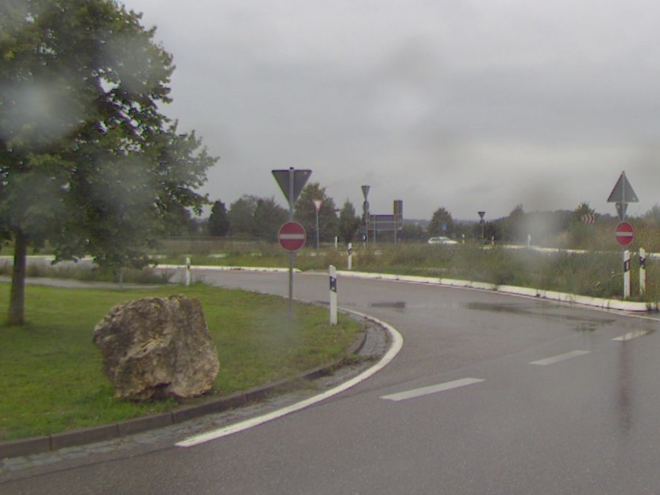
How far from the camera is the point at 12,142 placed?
10.5 meters

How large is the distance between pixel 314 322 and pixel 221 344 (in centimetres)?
299

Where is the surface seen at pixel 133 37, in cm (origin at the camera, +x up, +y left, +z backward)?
(295, 284, -1176)

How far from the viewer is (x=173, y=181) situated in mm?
13198

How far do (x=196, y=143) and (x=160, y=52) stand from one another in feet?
4.87

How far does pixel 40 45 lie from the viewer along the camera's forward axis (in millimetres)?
11784

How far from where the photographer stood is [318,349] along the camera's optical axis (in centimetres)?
985

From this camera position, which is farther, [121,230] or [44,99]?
[121,230]

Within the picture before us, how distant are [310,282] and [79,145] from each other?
5006 millimetres

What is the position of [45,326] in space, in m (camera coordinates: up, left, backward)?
(-1.10, 4.14, -12.20)

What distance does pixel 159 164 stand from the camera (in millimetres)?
13293

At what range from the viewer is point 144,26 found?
12.4m

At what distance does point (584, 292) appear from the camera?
18.6 m

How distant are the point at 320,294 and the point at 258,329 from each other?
287 cm

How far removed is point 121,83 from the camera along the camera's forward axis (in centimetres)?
1218

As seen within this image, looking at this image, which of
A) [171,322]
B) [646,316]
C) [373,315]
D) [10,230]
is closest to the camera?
[171,322]

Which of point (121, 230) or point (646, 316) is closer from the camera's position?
point (121, 230)

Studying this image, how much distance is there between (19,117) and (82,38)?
4.88ft

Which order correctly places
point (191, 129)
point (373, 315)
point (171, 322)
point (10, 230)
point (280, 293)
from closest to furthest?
point (171, 322), point (10, 230), point (191, 129), point (373, 315), point (280, 293)

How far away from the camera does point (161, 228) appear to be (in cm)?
1272

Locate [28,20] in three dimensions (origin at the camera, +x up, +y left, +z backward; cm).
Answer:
(290, 395, -1078)

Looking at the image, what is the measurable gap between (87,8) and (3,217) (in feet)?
10.1
